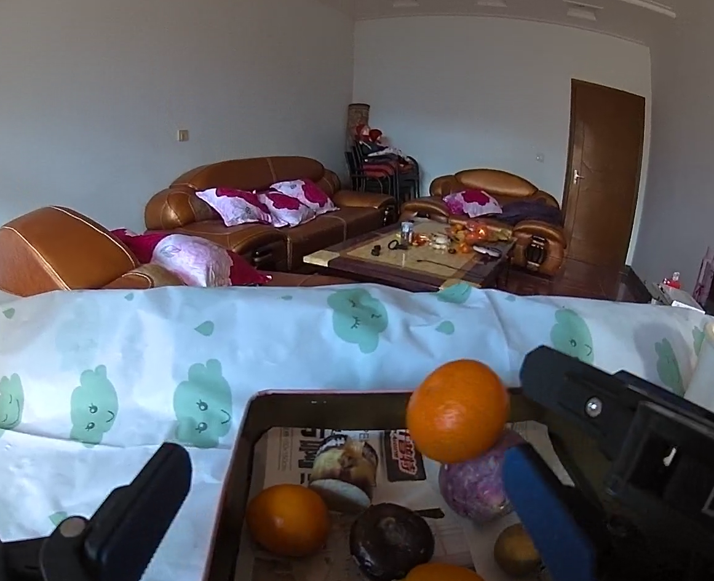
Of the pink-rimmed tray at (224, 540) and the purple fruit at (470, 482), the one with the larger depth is the purple fruit.
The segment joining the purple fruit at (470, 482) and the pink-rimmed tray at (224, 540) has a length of 11 cm.
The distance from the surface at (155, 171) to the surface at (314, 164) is 165 cm.
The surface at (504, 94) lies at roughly 359 cm from the camera.
